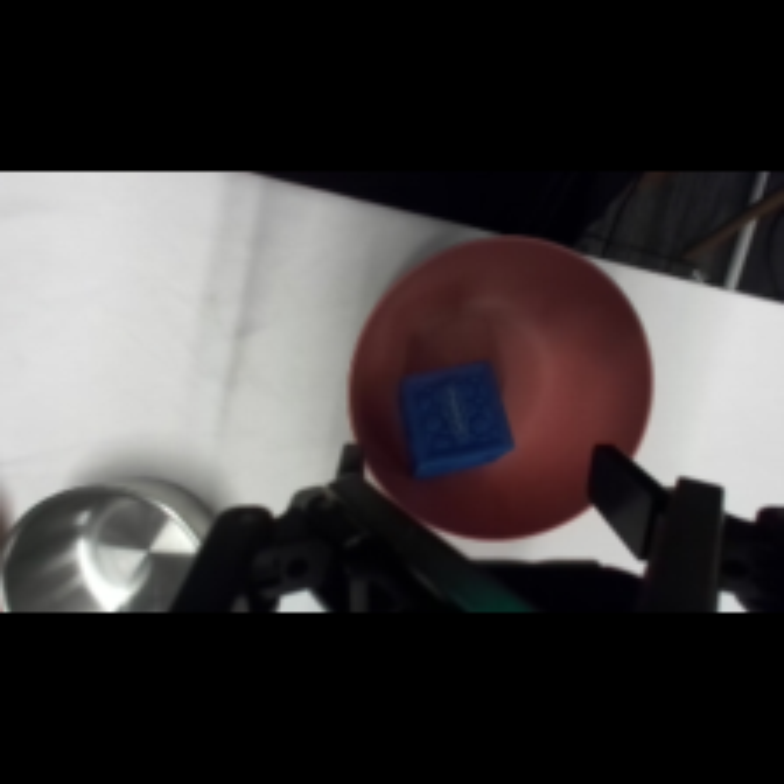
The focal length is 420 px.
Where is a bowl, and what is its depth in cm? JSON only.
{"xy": [568, 355], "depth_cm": 28.7}
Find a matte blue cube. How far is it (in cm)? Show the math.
Position in the image: (456, 421)
Edges: (445, 373), (465, 466)
Size in the image = √((465 − 445)² + (466 − 373)²) = 95 px
Real size ≈ 5.9 cm
Distance = focal length × real size ÷ size in the image = 420 × 5.9 ÷ 95 = 26.1 cm
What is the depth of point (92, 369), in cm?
29.0
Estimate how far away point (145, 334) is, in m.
0.289
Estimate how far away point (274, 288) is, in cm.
28.8
